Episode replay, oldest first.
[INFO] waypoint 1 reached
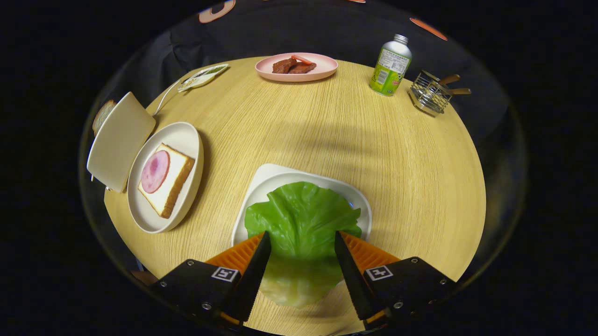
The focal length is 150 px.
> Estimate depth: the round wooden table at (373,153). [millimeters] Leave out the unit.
191
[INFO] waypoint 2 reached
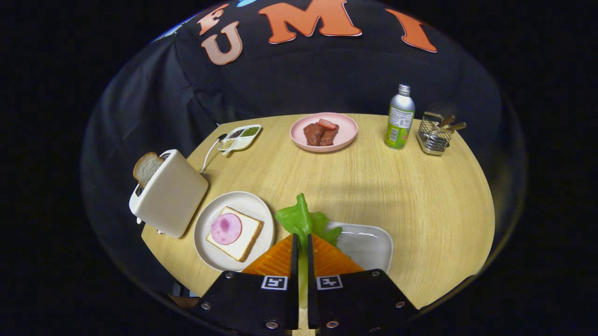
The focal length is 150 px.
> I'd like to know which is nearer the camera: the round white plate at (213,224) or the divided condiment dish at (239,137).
round white plate
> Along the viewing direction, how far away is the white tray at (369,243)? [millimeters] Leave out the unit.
213
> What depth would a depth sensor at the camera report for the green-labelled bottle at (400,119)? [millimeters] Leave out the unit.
263
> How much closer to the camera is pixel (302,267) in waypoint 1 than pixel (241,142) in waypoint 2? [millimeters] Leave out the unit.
379
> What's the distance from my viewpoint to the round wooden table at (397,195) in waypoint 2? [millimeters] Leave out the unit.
260
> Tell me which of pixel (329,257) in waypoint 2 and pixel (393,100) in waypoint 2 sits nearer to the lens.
pixel (329,257) in waypoint 2
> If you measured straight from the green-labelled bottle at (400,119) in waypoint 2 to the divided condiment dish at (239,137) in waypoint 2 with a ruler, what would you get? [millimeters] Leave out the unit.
522
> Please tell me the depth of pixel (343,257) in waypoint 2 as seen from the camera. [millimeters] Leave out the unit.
95
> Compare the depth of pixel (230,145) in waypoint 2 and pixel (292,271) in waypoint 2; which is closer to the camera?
pixel (292,271) in waypoint 2
